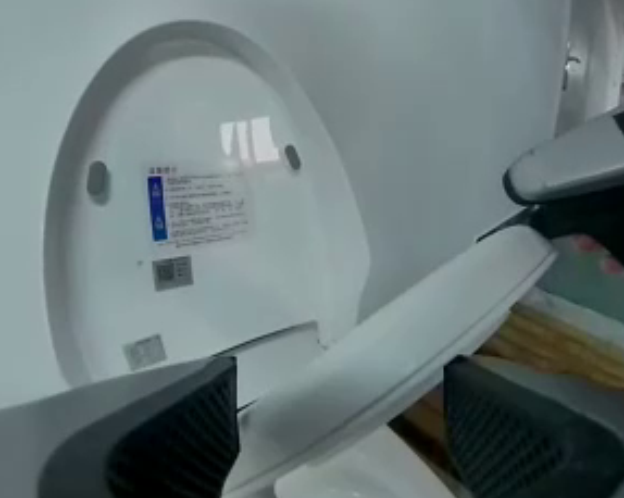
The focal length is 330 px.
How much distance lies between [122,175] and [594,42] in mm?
3293

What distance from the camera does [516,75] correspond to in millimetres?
1043

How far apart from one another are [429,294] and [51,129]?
0.453 metres

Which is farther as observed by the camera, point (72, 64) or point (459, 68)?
point (459, 68)

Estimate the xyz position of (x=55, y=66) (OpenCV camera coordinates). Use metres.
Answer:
(-0.318, -0.208, 0.309)

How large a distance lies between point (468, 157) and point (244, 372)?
36.94 inches

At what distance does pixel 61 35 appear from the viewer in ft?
0.976

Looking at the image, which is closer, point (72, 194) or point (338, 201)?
point (72, 194)

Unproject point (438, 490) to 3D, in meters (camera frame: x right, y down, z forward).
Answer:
(0.169, 0.348, 0.404)

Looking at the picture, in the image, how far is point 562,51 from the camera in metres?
1.342

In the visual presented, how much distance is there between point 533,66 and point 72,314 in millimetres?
1740

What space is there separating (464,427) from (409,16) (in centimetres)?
80.1

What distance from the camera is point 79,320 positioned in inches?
13.78

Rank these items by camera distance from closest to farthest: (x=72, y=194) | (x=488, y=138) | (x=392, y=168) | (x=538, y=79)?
1. (x=72, y=194)
2. (x=392, y=168)
3. (x=488, y=138)
4. (x=538, y=79)

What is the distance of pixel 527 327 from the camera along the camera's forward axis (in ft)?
3.429

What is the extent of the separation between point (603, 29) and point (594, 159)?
3.633 metres

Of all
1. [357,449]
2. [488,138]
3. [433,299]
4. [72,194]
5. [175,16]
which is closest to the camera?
[433,299]

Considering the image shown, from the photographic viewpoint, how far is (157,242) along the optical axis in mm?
398

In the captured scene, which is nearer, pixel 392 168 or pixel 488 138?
pixel 392 168

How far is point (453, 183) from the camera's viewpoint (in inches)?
38.75

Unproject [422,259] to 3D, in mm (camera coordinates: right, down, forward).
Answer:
(355, 40, 1028)

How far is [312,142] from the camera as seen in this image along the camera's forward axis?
465 mm

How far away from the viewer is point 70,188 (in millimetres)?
312
